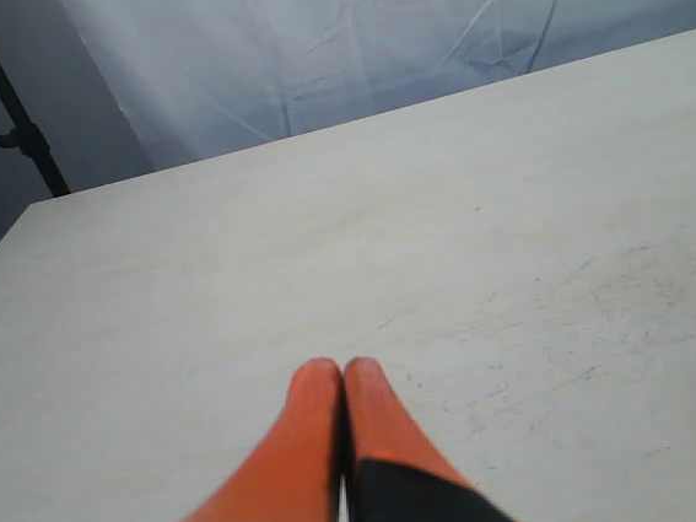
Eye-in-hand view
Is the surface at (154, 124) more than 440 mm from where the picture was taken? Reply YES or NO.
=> YES.
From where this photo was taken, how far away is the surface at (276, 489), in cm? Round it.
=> Roughly 7 cm.
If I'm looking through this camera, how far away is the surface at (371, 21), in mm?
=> Roughly 662 mm.
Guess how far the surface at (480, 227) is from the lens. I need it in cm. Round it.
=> Roughly 44 cm.
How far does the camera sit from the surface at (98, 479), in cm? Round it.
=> Roughly 35 cm.
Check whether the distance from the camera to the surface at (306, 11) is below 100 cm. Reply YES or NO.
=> YES.
